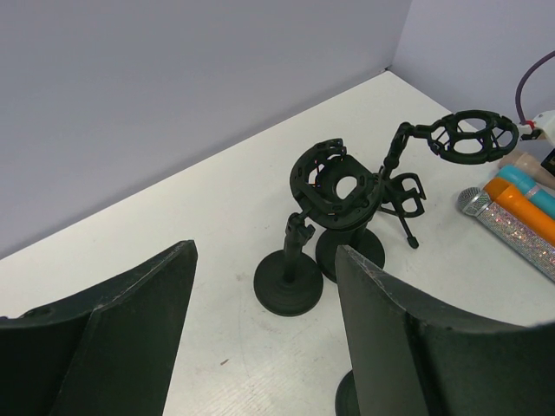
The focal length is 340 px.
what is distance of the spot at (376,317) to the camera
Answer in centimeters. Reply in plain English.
The spot at (376,317) is at a depth of 8.8 centimeters.
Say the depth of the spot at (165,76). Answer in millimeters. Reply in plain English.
Looking through the camera, the spot at (165,76) is about 524 millimeters away.
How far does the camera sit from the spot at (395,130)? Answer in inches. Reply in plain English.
The spot at (395,130) sits 29.6 inches from the camera.
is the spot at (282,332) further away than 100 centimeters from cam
no
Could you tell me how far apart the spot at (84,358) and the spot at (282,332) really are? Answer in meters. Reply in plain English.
distance from the spot at (84,358) to the spot at (282,332) is roughly 0.467 meters
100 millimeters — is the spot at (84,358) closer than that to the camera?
yes
